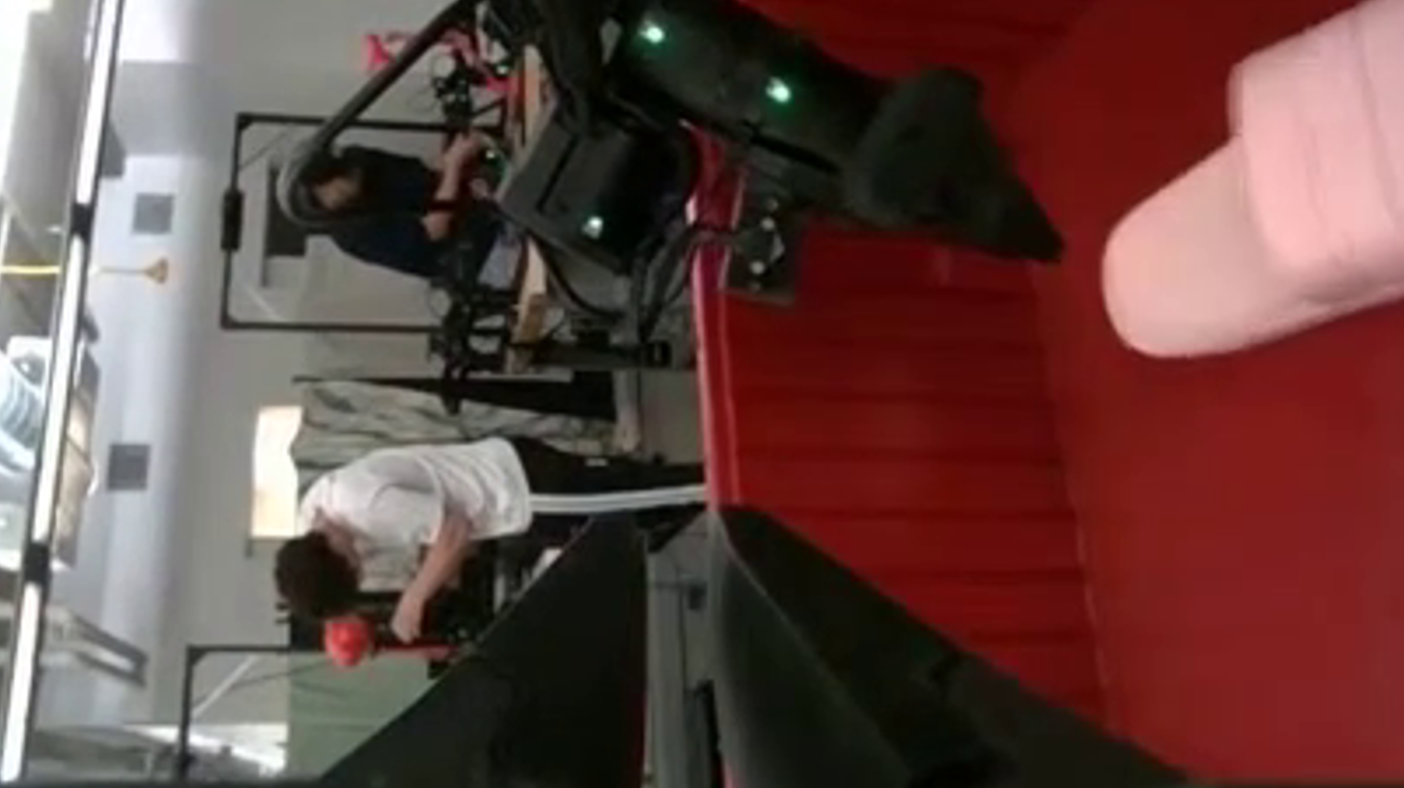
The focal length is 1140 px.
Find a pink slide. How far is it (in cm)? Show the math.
Position in the image: (1328, 218)
Opposite edges: (1240, 67), (1322, 320)
Apparent size = √((1322 - 1240)² + (320 - 67)²) = 266 px
Real size ≈ 10.1 cm
Depth = focal length × real size / apparent size = 1140 × 10.1 / 266 = 43.3 cm
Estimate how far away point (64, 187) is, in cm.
418.9
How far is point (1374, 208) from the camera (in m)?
0.38
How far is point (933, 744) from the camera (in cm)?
6.2
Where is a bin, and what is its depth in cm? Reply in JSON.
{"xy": [1314, 548], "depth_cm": 46.2}
